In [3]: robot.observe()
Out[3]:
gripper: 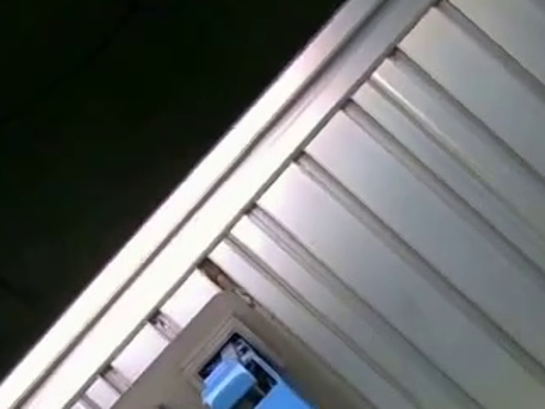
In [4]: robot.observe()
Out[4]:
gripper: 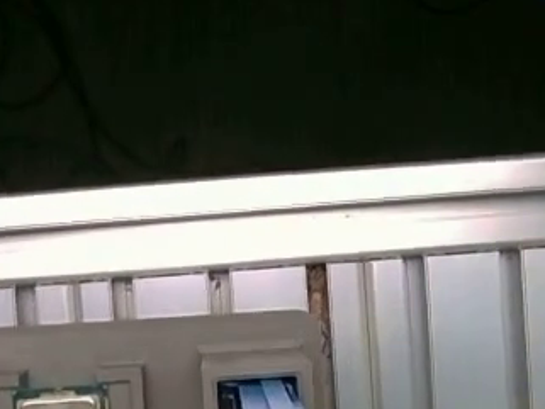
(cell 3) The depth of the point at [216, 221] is 37.1 centimeters.
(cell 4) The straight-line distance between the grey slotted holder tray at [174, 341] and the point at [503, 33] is 104.9 centimeters.
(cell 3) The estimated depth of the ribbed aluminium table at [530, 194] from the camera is 38.9 centimeters.
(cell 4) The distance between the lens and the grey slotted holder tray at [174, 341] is 26.2 centimeters.
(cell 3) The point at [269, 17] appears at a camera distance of 126.8 centimeters.
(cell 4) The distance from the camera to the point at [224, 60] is 112.0 centimeters.
